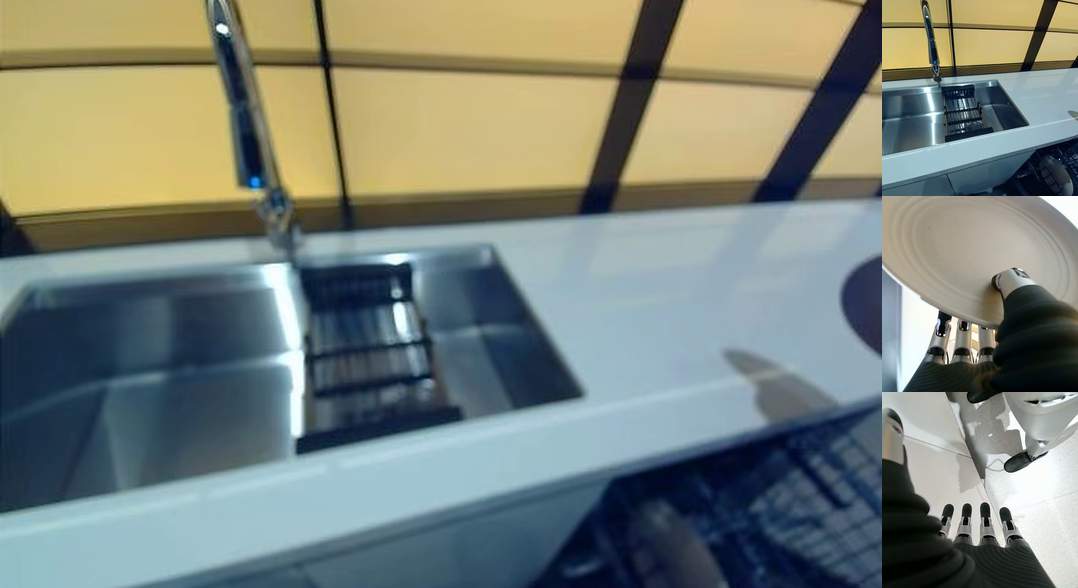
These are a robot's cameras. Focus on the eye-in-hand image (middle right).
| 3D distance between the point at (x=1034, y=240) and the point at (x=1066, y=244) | 3.8 centimeters |
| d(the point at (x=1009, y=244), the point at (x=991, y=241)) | 2.4 centimeters |
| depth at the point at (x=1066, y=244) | 16.4 centimeters |
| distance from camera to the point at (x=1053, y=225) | 17.6 centimeters |
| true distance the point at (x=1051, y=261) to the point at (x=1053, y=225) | 5.6 centimeters |
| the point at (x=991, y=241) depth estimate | 16.2 centimeters |
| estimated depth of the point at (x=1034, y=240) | 17.6 centimeters |
